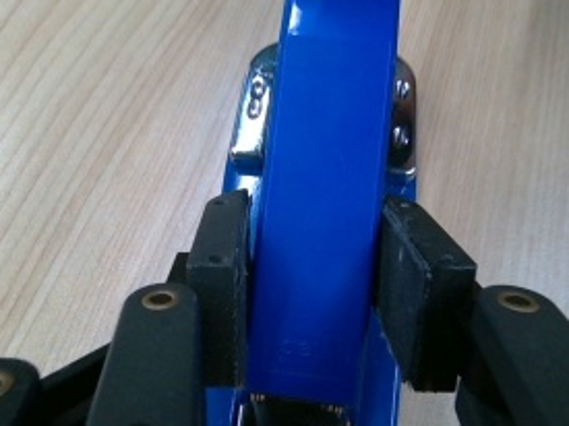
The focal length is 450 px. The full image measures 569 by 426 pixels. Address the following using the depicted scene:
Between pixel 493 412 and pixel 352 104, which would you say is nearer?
pixel 493 412

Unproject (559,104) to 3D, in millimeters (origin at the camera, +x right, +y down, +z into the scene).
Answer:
(93, -37, 156)

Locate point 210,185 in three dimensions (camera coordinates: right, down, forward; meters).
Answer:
(-0.024, -0.009, 0.144)

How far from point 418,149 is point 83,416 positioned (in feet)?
0.404

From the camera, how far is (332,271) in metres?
0.084

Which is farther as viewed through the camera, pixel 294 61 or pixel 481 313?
pixel 294 61

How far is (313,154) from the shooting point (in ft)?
0.282

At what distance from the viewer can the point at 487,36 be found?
16.9 cm

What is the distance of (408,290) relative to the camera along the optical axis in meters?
0.074

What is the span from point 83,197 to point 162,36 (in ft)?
0.234

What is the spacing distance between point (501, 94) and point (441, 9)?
4.4 centimetres

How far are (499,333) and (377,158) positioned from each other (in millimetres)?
38

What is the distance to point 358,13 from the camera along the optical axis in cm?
8.9

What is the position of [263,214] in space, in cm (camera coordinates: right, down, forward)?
(-0.4, 0.0, 8.5)

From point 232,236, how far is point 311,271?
0.66 inches

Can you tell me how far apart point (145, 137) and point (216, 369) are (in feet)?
0.334

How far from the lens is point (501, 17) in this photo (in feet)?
0.569

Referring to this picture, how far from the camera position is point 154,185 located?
14.4 cm

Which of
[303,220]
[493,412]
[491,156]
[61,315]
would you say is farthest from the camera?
[491,156]

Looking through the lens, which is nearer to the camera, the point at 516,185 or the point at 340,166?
the point at 340,166

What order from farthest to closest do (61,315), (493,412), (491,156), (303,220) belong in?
1. (491,156)
2. (61,315)
3. (303,220)
4. (493,412)

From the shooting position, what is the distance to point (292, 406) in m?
0.084

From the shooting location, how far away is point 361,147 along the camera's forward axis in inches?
3.39
